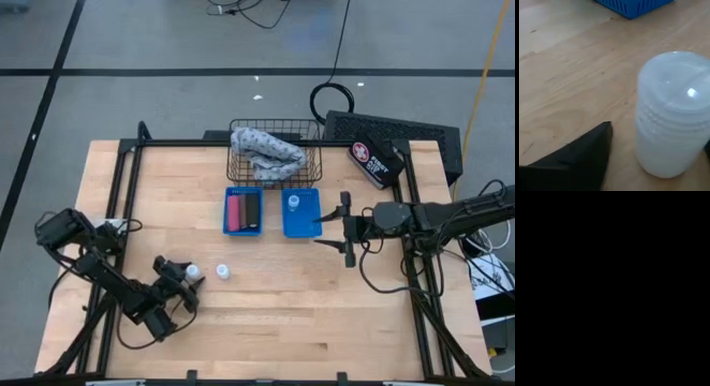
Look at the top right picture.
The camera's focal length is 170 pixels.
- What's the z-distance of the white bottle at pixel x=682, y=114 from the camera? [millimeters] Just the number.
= 54
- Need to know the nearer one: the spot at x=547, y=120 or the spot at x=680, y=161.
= spot at x=680, y=161
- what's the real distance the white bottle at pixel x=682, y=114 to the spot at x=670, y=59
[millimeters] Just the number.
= 24
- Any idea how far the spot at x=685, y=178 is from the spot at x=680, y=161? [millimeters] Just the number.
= 24
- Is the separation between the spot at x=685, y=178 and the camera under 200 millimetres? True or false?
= True
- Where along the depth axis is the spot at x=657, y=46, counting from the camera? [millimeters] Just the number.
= 156
